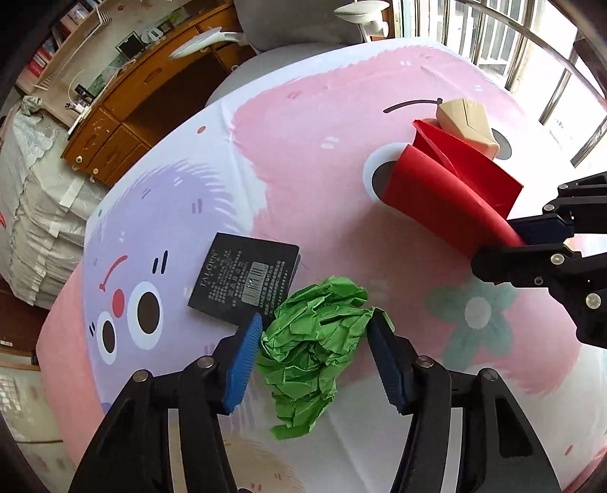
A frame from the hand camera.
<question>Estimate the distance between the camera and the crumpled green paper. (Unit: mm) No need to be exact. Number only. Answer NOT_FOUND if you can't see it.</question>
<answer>110</answer>
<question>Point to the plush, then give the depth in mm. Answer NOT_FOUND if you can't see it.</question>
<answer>NOT_FOUND</answer>
